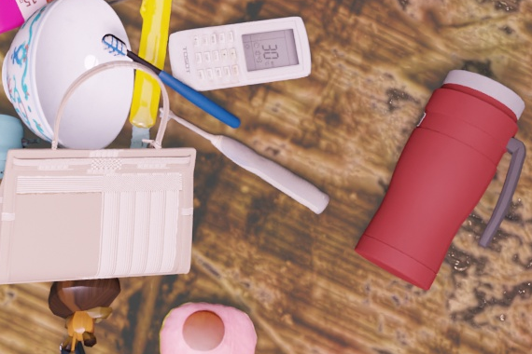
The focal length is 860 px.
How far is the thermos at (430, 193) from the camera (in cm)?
80.7
